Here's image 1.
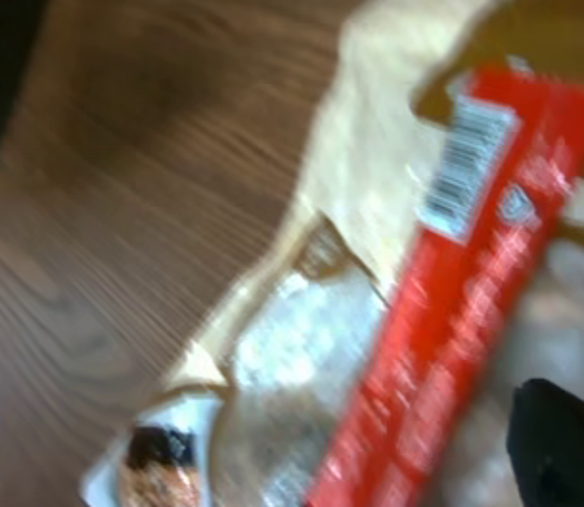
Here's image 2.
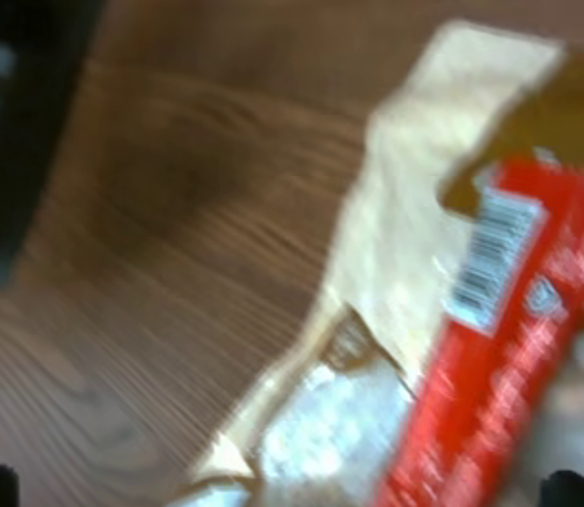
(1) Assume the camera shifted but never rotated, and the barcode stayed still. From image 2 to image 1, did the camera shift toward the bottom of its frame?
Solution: Yes.
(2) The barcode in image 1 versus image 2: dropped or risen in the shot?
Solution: Risen.
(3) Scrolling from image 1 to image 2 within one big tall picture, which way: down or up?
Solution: Up.
